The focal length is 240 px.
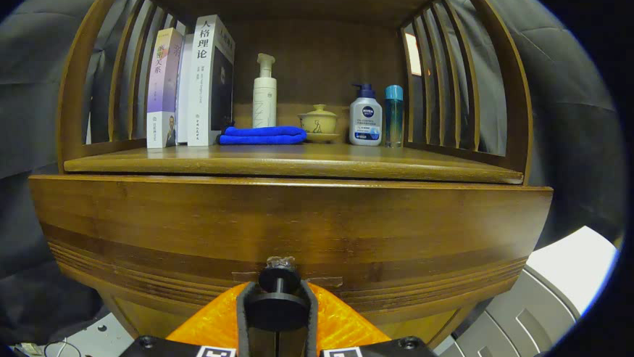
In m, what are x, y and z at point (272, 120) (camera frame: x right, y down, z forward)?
(-0.076, -0.120, 0.406)

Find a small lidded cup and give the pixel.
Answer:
[318, 121]

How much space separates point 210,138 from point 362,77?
379mm

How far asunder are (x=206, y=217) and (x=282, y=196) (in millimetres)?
58

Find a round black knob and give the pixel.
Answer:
[280, 297]

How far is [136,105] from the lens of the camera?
290 millimetres

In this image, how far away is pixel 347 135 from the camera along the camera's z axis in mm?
516

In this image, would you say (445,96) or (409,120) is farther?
(409,120)

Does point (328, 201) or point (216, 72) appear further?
point (216, 72)

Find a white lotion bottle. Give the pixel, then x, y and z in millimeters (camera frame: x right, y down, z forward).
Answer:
[365, 117], at (94, -133, 432)

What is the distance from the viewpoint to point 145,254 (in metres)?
0.156

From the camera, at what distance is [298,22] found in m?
0.463

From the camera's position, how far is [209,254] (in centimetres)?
16.0

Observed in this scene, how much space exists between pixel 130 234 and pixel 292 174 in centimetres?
15.2

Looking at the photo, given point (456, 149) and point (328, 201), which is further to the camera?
point (456, 149)

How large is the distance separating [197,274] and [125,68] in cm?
37.1

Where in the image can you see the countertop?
[293,162]

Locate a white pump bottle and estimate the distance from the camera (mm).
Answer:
(264, 94), 389 mm

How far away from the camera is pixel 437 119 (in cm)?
40.0

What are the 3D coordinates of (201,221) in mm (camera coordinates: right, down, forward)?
(-82, 35, 154)

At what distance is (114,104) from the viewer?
236 mm

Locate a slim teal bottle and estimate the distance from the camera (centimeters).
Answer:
(394, 106), 43.5 centimeters

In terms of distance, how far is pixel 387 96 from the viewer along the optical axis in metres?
0.435
